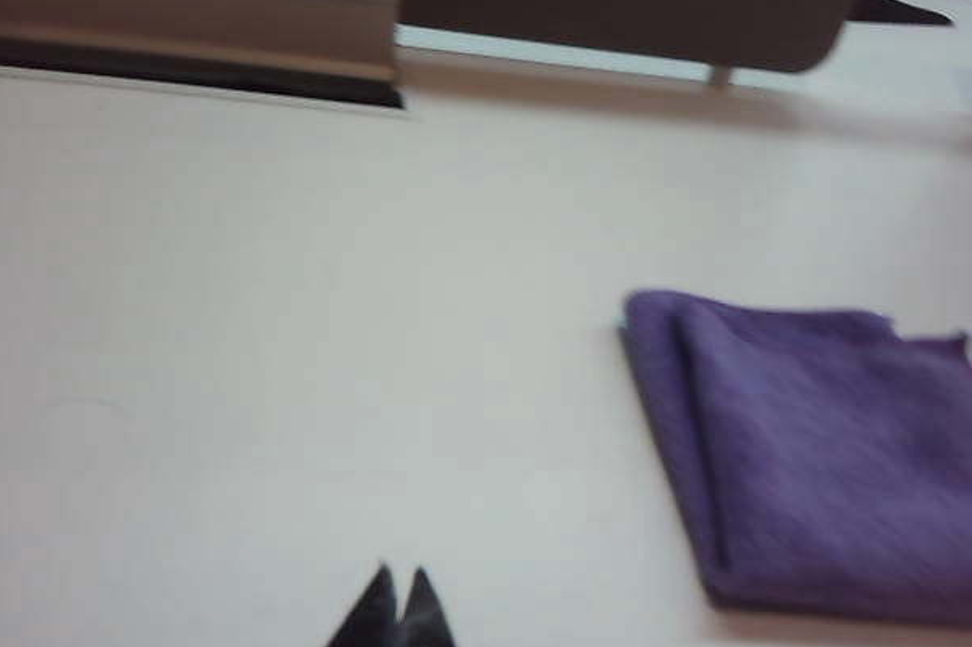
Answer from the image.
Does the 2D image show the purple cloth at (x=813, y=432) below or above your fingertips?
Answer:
Above.
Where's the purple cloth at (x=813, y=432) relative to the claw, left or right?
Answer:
Right.
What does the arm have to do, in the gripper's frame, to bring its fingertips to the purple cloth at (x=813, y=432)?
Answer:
Right 14.8 cm / down 11.2 cm / forward 17.5 cm.
